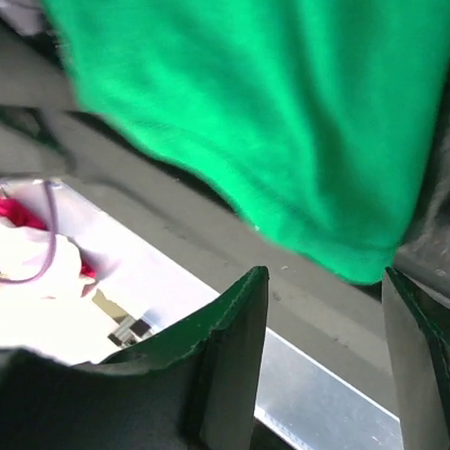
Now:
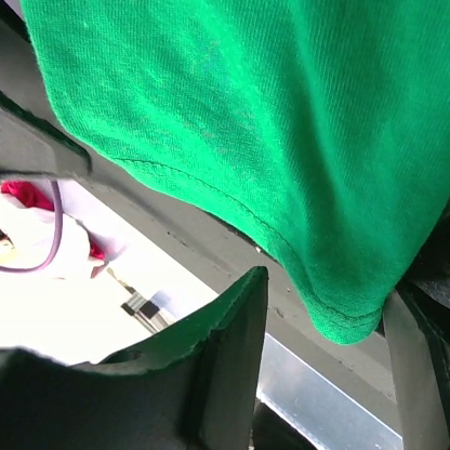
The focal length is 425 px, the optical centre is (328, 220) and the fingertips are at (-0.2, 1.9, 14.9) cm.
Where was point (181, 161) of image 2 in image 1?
[188, 122]
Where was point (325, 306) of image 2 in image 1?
[332, 241]
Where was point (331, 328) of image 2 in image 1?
[339, 263]
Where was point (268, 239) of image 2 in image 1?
[268, 200]
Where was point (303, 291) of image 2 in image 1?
[307, 235]
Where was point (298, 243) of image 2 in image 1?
[299, 193]
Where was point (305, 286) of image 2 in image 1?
[308, 231]
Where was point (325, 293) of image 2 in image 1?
[332, 226]
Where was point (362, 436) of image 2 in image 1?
[359, 430]
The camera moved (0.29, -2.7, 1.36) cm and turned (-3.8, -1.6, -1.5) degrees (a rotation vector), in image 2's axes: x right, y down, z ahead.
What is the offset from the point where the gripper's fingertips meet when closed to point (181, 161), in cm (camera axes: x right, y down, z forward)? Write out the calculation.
In image 1: (188, 122)
Lens distortion: small
With the camera's turn undone = (188, 122) rotated by (3.8, 1.6, 1.5) degrees = (202, 89)
Shift in y = 89 - 161 = -72 px
Pixels from centre = 89 - 220 = -131 px
Depth = (focal length * move down - pixels from centre * move ahead) / shift = (425 * (-2.7) - (-131) * 1.36) / (-72) = (-1147.5 - (-178.16)) / (-72) = -969.34 / (-72) = 13.5 cm
Right of the camera = (x - centre x) * depth / focal length = (181 - 328) * 13.5 / 425 = -4.7 cm
Down from the camera = (y - centre y) * depth / focal length = (161 - 220) * 13.5 / 425 = -1.9 cm
Offset = (right, down, depth) - fingertips = (-4.7, -1.9, 13.5) - (-0.2, 1.9, 14.9) = (-4.5, -3.8, -1.4) cm
Between the fingers? no
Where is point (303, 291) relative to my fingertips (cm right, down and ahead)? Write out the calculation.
In image 1: (307, 235)
Lens distortion: small
With the camera's turn undone = (307, 235) rotated by (3.8, 1.6, 1.5) degrees = (319, 206)
Shift in y = 206 - 291 = -85 px
Pixels from centre = 206 - 220 = -14 px
Depth = (focal length * move down - pixels from centre * move ahead) / shift = (425 * (-2.7) - (-14) * 1.36) / (-85) = (-1147.5 - (-19.04)) / (-85) = -1128.46 / (-85) = 13.3 cm
Right of the camera = (x - centre x) * depth / focal length = (303 - 328) * 13.3 / 425 = -0.8 cm
Down from the camera = (y - centre y) * depth / focal length = (291 - 220) * 13.3 / 425 = 2.2 cm
Offset = (right, down, depth) - fingertips = (-0.8, 2.2, 13.3) - (-0.2, 1.9, 14.9) = (-0.6, 0.3, -1.6) cm
Between the fingers? maybe
